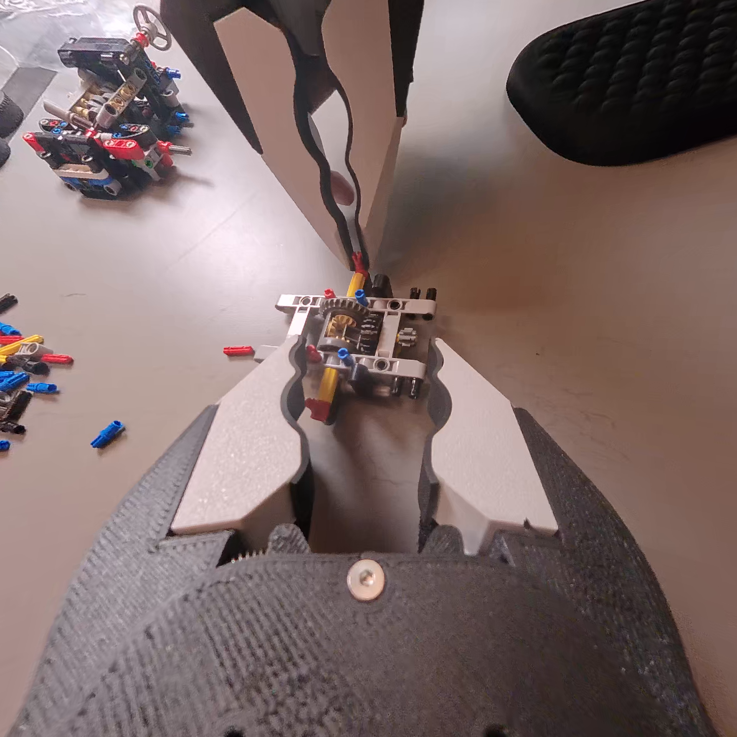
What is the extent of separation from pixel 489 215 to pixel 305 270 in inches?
4.68

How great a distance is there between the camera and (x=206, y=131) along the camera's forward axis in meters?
0.24

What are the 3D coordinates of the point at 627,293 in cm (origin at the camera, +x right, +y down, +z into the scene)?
(13.9, -4.0, 16.6)

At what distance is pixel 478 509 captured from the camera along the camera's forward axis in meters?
0.06

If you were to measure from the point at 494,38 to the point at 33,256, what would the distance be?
1.267ft

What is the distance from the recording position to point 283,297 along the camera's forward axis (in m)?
0.17

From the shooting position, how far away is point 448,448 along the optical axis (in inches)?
3.11

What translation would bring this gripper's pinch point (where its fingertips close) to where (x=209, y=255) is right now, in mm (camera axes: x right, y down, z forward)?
(-102, -58, 45)

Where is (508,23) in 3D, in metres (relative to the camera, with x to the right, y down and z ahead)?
(0.118, -0.291, 0.261)

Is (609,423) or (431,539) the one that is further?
(609,423)

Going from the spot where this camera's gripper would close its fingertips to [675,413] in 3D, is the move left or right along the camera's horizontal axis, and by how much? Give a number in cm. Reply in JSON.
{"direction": "right", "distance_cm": 14.2}

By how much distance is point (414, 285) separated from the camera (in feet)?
0.58

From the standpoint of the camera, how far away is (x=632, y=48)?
8.03 inches

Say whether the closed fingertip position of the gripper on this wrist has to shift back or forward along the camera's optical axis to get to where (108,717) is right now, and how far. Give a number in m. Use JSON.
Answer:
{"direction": "back", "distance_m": 0.115}

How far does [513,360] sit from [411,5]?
0.476ft

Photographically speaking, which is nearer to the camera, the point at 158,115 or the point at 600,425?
the point at 600,425

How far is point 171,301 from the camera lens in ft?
0.61

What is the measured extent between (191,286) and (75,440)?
102 millimetres

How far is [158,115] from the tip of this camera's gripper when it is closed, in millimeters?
257

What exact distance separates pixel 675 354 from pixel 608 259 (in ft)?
0.20

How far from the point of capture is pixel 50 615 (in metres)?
0.13

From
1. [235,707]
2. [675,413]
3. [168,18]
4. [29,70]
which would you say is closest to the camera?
[235,707]

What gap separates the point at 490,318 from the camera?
16.8 centimetres

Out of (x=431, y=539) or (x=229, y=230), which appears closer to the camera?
(x=431, y=539)

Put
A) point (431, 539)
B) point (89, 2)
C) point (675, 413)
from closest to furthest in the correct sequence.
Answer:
point (431, 539), point (675, 413), point (89, 2)

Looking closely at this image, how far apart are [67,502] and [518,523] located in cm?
19.9

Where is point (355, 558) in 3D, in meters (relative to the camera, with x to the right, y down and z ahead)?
(-0.002, 0.033, 0.053)
